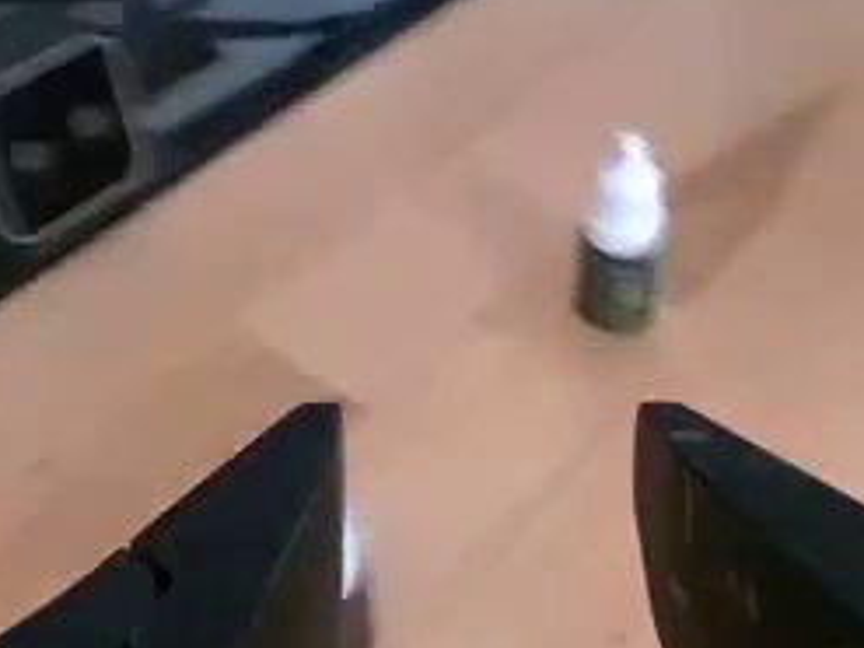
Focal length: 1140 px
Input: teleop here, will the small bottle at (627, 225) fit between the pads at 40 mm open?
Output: yes
